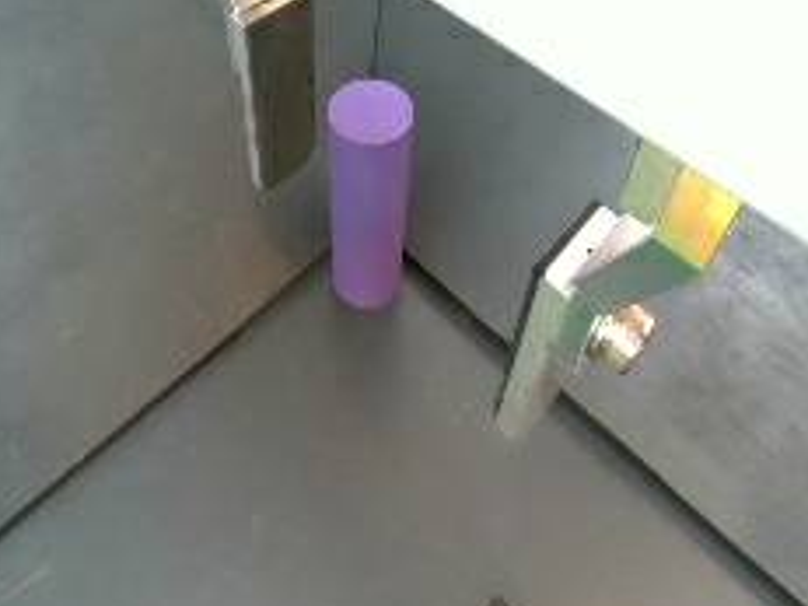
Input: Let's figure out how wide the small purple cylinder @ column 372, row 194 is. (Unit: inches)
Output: The small purple cylinder @ column 372, row 194 is approximately 1.8 in in width.
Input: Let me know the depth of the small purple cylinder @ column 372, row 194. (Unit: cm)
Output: The small purple cylinder @ column 372, row 194 has a depth from the camera of 32.1 cm.
